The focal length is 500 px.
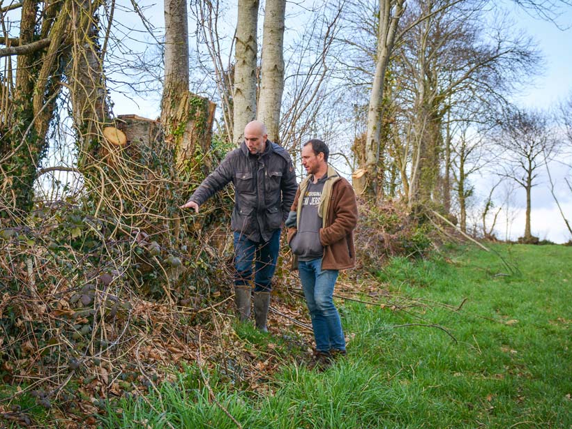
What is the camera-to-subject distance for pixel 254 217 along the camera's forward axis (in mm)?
5359

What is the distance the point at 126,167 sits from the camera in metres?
5.12

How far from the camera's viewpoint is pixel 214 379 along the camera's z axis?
12.5 ft

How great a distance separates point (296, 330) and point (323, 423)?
2624 millimetres

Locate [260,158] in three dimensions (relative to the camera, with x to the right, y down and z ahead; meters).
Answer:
(-0.27, -0.60, 5.36)

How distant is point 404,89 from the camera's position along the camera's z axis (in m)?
22.6

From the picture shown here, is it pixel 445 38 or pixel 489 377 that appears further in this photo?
pixel 445 38

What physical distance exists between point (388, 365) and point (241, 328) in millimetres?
1544

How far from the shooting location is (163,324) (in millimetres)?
4400

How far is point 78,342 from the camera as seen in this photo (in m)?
3.57

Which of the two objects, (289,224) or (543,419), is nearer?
(543,419)

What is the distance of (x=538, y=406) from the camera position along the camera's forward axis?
166 inches

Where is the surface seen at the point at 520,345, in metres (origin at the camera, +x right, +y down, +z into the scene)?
(2.94, 1.65, 6.19)

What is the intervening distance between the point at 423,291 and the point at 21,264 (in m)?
6.95

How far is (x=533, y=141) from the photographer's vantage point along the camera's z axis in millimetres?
31954

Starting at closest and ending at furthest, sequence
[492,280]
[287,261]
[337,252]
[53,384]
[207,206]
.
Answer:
[53,384] < [337,252] < [207,206] < [287,261] < [492,280]

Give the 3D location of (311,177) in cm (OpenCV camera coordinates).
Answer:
(26, -37, 507)

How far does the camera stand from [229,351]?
4.43 metres

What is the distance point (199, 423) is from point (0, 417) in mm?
1110

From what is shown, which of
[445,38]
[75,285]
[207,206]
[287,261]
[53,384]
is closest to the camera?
[53,384]

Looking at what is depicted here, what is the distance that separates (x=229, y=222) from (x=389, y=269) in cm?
528

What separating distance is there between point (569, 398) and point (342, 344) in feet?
7.01
